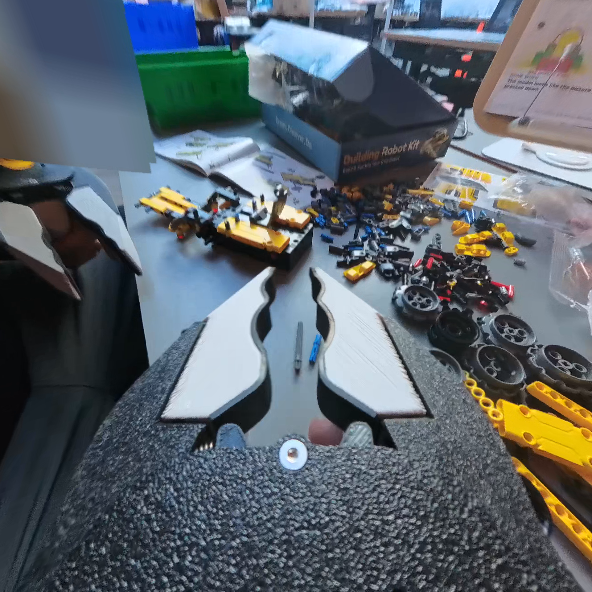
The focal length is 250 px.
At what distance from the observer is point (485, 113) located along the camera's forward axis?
37.8 centimetres

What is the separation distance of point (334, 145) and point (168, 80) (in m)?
0.395

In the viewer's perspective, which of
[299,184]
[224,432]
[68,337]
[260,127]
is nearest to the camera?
[224,432]

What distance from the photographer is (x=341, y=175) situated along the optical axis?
1.223 feet

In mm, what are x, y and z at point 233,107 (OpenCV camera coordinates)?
(-145, -436, 575)

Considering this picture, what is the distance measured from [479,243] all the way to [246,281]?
27.5 centimetres

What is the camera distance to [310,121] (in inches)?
17.35

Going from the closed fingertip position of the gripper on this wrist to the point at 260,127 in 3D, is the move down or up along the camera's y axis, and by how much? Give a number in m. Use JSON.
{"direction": "up", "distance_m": 0.364}

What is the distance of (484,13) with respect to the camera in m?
3.066

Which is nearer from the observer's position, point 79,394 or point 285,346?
point 285,346

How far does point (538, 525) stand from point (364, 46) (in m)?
0.400

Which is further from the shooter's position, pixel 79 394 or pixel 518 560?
pixel 79 394

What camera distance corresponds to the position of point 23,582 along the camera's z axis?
0.156 meters

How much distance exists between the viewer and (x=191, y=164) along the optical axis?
1.326ft

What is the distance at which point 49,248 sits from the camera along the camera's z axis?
201mm

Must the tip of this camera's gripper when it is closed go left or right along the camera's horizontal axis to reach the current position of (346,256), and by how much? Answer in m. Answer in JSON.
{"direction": "right", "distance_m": 0.056}

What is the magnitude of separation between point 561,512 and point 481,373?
7.6 centimetres

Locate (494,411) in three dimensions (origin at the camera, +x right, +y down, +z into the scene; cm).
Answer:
(12.6, 7.4, 15.8)

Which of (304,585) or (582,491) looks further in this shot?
(582,491)

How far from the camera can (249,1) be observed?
406.2 centimetres

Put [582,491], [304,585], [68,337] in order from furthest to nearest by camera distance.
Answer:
[68,337], [582,491], [304,585]

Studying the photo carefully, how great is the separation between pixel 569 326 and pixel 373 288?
170mm

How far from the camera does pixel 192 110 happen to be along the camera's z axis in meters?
0.544

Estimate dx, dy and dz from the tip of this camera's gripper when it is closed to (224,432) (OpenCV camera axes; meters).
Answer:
(-0.016, 0.046, -0.094)

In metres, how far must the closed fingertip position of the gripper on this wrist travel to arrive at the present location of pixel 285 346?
0.075

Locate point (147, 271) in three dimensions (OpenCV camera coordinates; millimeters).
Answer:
(-154, -25, 257)

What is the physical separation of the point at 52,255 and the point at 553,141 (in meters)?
0.597
